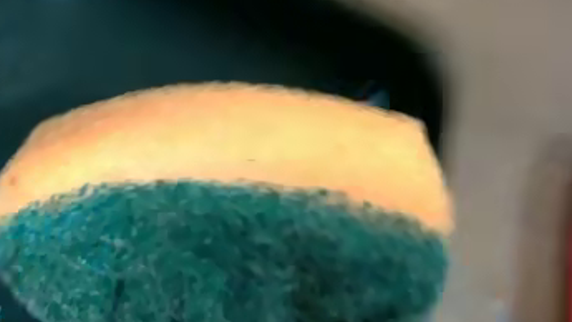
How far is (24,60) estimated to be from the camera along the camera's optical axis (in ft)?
0.591

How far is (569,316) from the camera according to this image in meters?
0.252

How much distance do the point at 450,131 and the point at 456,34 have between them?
0.053 m

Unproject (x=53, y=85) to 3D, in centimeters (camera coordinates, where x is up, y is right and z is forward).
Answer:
(2.6, -8.1, 18.2)

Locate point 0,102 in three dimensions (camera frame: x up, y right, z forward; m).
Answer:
(0.020, -0.096, 0.173)

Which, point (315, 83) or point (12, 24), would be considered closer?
point (12, 24)

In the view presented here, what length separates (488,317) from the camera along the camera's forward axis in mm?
233

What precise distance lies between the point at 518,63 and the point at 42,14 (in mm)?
226

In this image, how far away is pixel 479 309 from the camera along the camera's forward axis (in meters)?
0.233

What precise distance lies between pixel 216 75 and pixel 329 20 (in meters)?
0.048

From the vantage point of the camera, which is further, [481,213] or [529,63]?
[529,63]

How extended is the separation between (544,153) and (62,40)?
0.745ft

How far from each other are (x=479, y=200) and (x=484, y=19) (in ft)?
0.317

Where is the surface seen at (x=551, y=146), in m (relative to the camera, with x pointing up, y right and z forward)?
(0.006, 0.130, 0.279)

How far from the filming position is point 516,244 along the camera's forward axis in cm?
25.2

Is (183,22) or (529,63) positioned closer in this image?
(183,22)

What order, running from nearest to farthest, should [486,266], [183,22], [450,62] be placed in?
[183,22]
[486,266]
[450,62]

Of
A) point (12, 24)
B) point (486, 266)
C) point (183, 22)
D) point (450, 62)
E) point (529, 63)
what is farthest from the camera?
point (529, 63)

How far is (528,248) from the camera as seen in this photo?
25.4 cm

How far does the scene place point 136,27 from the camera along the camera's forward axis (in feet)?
0.659

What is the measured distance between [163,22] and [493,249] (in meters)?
0.171

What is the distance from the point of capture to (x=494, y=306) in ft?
0.776

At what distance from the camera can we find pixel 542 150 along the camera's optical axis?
0.277m
